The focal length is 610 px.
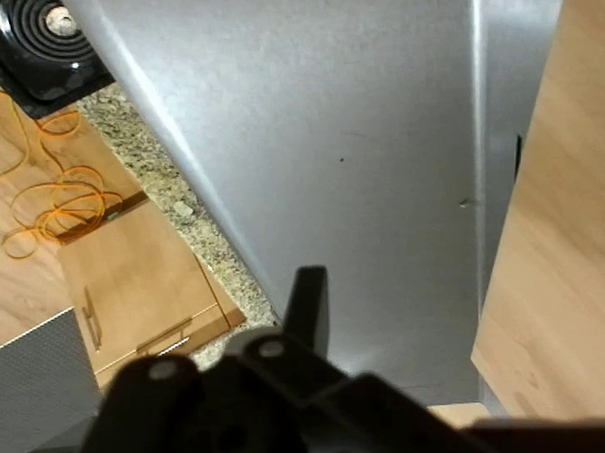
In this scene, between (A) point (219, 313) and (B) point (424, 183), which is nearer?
(B) point (424, 183)

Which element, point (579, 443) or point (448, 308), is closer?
point (579, 443)

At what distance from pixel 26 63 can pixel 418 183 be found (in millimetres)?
1008

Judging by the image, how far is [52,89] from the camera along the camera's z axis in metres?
1.218

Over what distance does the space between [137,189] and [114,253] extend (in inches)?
13.77

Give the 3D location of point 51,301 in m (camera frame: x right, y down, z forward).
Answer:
(-1.260, 0.382, 3.300)

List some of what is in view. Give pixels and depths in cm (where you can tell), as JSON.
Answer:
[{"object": "orange cable", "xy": [72, 197]}, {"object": "stove", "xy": [47, 14], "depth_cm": 110.5}]

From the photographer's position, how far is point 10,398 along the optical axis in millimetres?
3723

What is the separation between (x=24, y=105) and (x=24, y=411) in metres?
3.179

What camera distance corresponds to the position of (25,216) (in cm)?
287.5

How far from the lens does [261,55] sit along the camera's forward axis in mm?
268

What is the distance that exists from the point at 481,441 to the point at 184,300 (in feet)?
8.290

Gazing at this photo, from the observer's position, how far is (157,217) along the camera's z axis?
2931mm

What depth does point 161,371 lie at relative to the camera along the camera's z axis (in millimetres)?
108

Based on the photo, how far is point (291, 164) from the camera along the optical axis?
32.9 cm

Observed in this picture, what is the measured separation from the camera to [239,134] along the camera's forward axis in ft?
1.005

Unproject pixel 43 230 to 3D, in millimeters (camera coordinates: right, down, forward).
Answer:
(-1165, 20, 2969)

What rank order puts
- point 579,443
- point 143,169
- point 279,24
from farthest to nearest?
1. point 143,169
2. point 279,24
3. point 579,443
